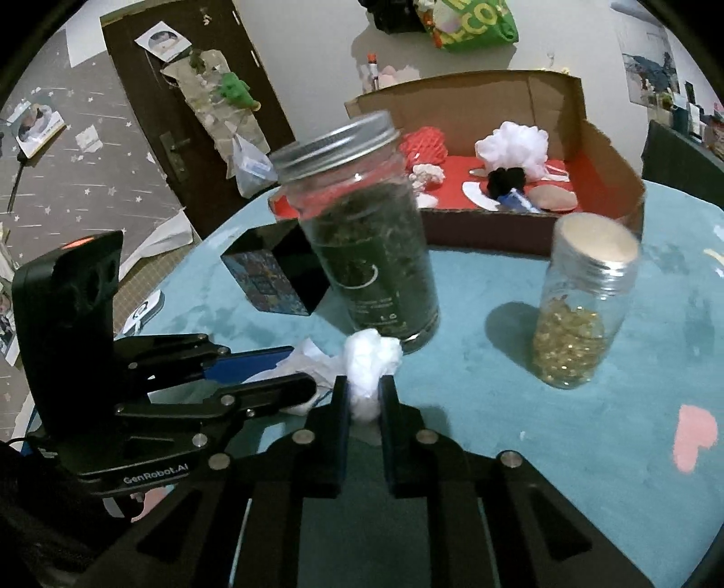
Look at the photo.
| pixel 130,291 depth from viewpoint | 79 centimetres. |
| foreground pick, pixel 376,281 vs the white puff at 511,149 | Pixel 376,281. |
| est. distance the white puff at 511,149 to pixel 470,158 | 14 centimetres. |
